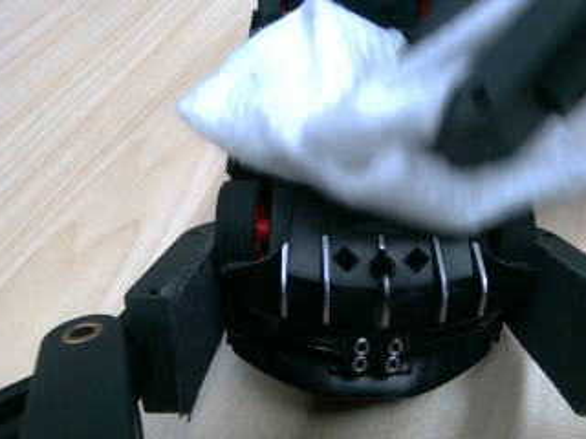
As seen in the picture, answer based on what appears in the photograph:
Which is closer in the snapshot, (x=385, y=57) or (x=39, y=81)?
(x=385, y=57)

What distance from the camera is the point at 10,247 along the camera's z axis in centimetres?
14.4

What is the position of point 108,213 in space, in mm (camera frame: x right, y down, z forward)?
(-63, -2, 144)

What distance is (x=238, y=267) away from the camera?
0.250 ft

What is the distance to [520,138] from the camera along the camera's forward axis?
0.214ft

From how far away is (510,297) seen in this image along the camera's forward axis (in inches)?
2.87

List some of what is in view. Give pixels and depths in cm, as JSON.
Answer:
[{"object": "small black toy car", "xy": [372, 275], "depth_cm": 7.1}]

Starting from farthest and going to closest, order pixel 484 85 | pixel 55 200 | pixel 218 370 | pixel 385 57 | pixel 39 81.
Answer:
pixel 39 81 → pixel 55 200 → pixel 218 370 → pixel 385 57 → pixel 484 85

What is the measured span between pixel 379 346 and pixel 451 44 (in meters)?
0.055

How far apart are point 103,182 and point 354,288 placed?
0.117 m

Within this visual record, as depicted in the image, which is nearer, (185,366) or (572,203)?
(185,366)

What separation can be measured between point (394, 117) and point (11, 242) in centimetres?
14.2

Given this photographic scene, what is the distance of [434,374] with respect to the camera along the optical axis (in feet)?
0.252

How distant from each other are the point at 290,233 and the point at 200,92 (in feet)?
0.129

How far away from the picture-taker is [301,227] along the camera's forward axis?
0.075 metres

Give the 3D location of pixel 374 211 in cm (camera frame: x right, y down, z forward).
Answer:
(1.6, -0.2, 7.6)

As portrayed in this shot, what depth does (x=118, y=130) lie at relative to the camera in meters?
0.165

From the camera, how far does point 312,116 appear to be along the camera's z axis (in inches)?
2.86
